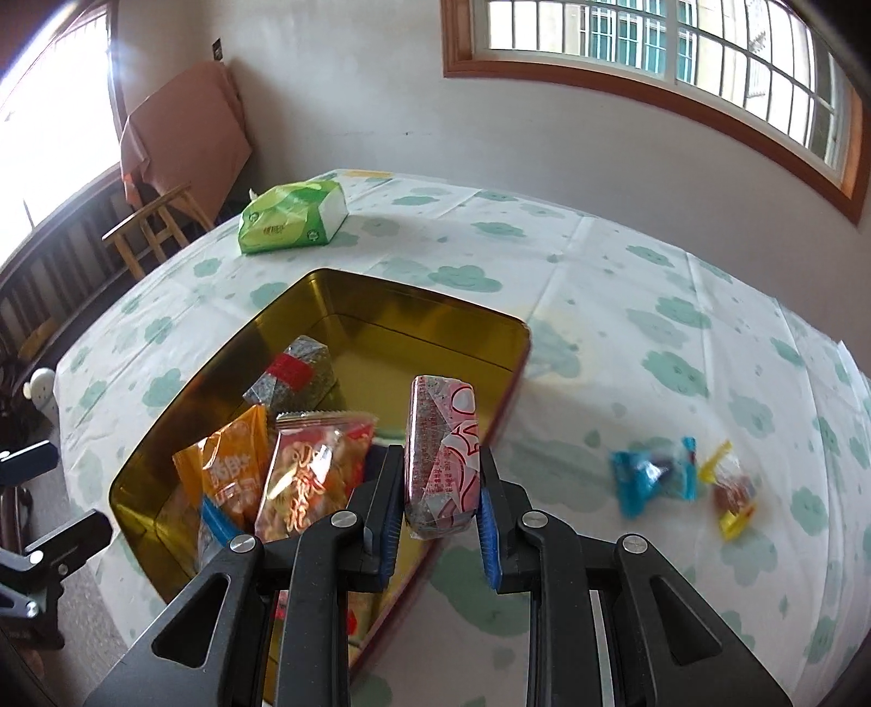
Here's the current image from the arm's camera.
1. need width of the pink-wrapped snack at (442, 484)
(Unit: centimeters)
2.2 centimetres.
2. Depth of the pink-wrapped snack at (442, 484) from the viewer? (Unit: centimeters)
9.5 centimetres.
